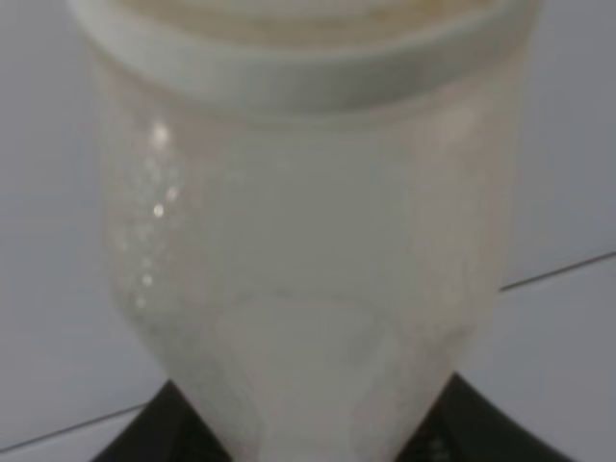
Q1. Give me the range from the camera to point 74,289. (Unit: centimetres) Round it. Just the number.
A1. 25

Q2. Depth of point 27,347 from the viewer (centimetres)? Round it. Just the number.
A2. 26

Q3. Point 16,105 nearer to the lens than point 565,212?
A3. yes

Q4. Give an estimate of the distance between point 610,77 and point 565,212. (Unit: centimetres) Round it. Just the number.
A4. 6

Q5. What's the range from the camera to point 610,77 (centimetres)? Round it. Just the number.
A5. 22

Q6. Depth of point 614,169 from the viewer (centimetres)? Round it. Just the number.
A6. 24

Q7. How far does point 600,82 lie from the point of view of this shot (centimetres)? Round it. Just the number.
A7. 23

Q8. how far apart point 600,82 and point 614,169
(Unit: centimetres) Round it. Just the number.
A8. 4

